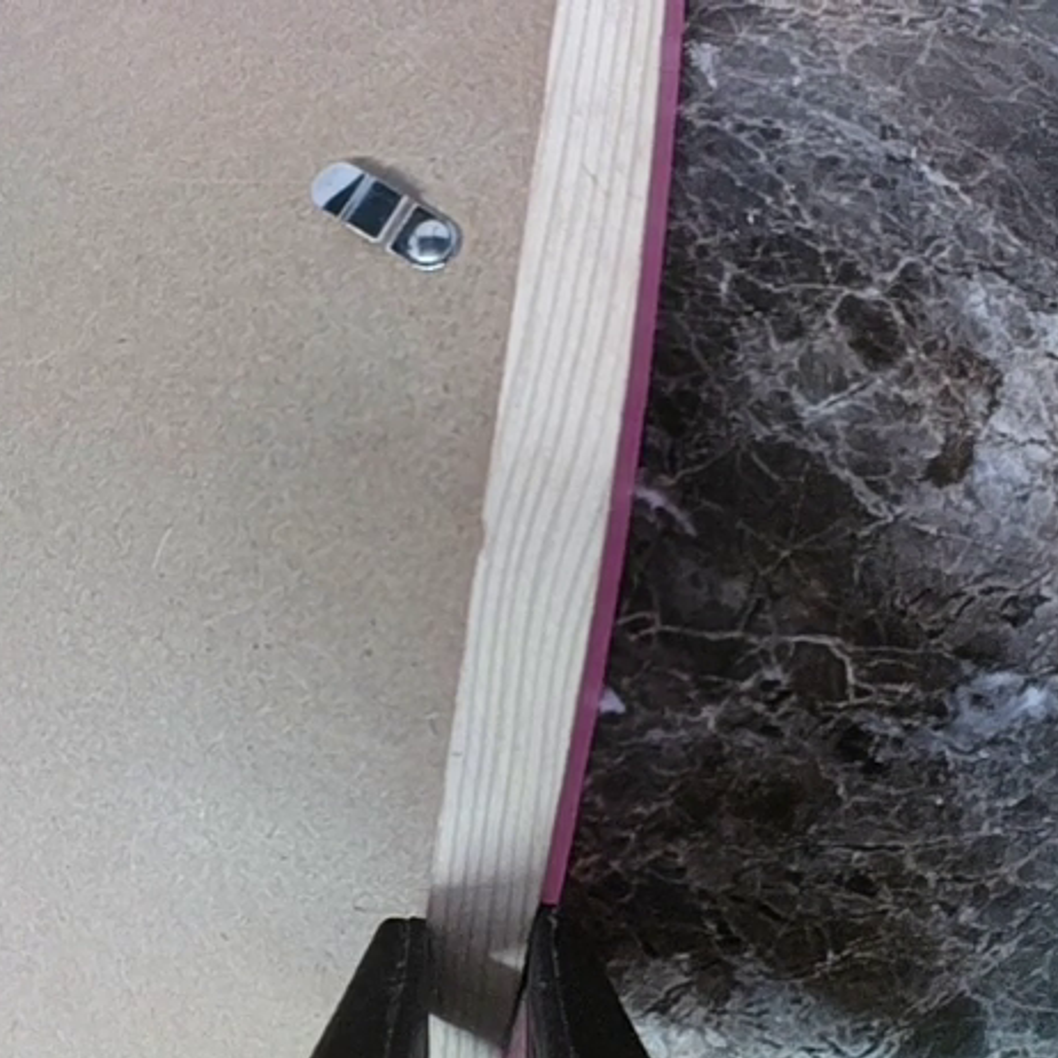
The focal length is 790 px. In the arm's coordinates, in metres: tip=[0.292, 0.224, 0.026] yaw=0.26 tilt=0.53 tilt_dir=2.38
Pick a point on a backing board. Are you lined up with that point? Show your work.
Backing board: pixel (108, 573)
Going straight down, the gripper lands at: (511, 901)
Error right in the image ~ -0.074 m
Error up in the image ~ 0.049 m
Image right, in the arm's axes = (cos(yaw), sin(yaw)) = (cos(0.26), sin(0.26)) = (0.966, 0.257)
Image up, in the arm's axes = (-sin(yaw), cos(yaw)) = (-0.257, 0.966)
Move = error right * image right + error up * image up = -0.074 * (0.966, 0.257) + 0.049 * (-0.257, 0.966) = (-0.084, 0.028) m
Target = tip + move = (0.292, 0.224) + (-0.084, 0.028) = (0.208, 0.252) m
Distance to move = sqrt((-0.084)**2 + 0.028**2) = 0.089 m
Lined up (within 0.02 m)? 0.089 >= 0.02, so no
